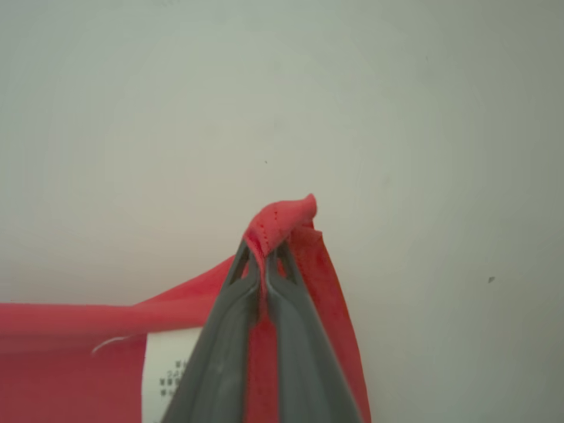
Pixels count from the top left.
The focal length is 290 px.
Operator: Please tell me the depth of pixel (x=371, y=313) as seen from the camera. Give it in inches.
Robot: 11.2 inches
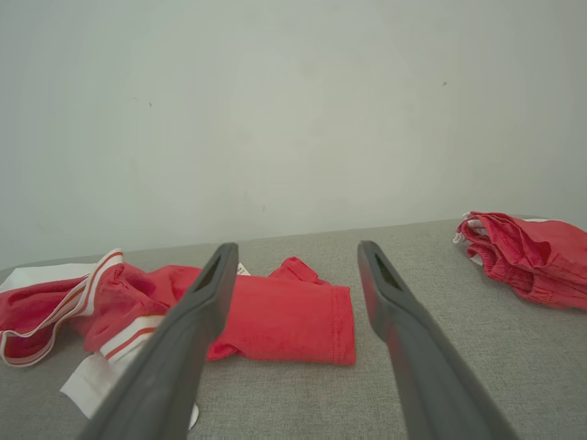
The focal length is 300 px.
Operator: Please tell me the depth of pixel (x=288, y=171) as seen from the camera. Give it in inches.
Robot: 24.9 inches
